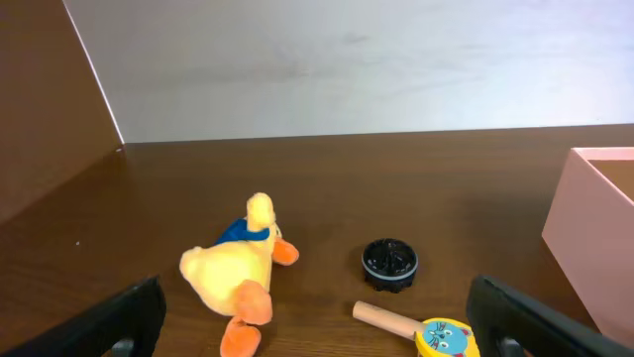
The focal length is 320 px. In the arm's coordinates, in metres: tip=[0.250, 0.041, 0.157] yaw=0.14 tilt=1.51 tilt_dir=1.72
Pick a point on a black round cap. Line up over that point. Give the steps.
Black round cap: pixel (389, 263)
Where the gripper would land: below the image
Error right in the image ~ 0.053 m
Error up in the image ~ 0.157 m
Image right, in the arm's axes = (cos(yaw), sin(yaw)) = (cos(0.14), sin(0.14)) = (0.990, 0.140)
Image up, in the arm's axes = (-sin(yaw), cos(yaw)) = (-0.140, 0.990)
Move = error right * image right + error up * image up = 0.053 * (0.990, 0.140) + 0.157 * (-0.140, 0.990) = (0.030, 0.163) m
New position = tip + move = (0.250, 0.041) + (0.030, 0.163) = (0.280, 0.204) m
Distance to move = sqrt(0.030**2 + 0.163**2) = 0.166 m
Lined up before moving (within 0.02 m)? 0.166 >= 0.02, so no
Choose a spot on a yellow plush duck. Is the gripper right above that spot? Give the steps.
Yellow plush duck: pixel (238, 273)
Where the gripper would land: below the image
Error right in the image ~ -0.078 m
Error up in the image ~ 0.127 m
Image right, in the arm's axes = (cos(yaw), sin(yaw)) = (cos(0.14), sin(0.14)) = (0.990, 0.140)
Image up, in the arm's axes = (-sin(yaw), cos(yaw)) = (-0.140, 0.990)
Move = error right * image right + error up * image up = -0.078 * (0.990, 0.140) + 0.127 * (-0.140, 0.990) = (-0.095, 0.115) m
New position = tip + move = (0.250, 0.041) + (-0.095, 0.115) = (0.155, 0.156) m
Distance to move = sqrt((-0.095)**2 + 0.115**2) = 0.149 m
Lined up (within 0.02 m)? 0.149 >= 0.02, so no
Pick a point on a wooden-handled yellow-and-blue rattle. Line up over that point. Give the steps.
Wooden-handled yellow-and-blue rattle: pixel (421, 330)
Where the gripper would land: below the image
Error right in the image ~ 0.065 m
Error up in the image ~ 0.089 m
Image right, in the arm's axes = (cos(yaw), sin(yaw)) = (cos(0.14), sin(0.14)) = (0.990, 0.140)
Image up, in the arm's axes = (-sin(yaw), cos(yaw)) = (-0.140, 0.990)
Move = error right * image right + error up * image up = 0.065 * (0.990, 0.140) + 0.089 * (-0.140, 0.990) = (0.052, 0.097) m
New position = tip + move = (0.250, 0.041) + (0.052, 0.097) = (0.302, 0.138) m
Distance to move = sqrt(0.052**2 + 0.097**2) = 0.110 m
Lined up before moving (within 0.02 m)? 0.110 >= 0.02, so no
